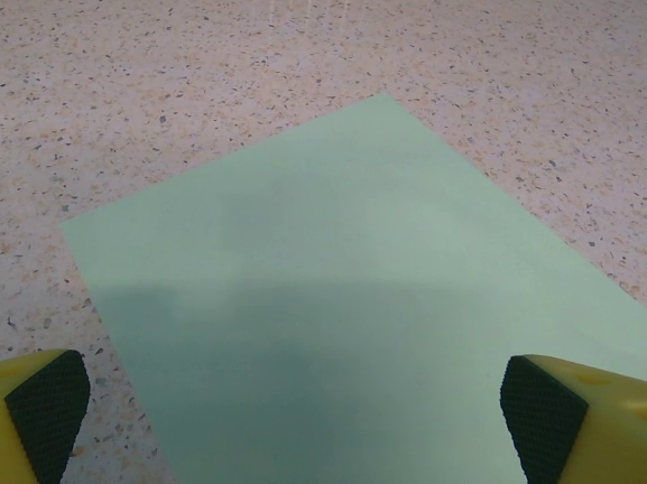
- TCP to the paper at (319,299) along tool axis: 7.5 centimeters
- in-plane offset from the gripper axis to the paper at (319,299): 1.0 centimeters to the right and 3.8 centimeters down
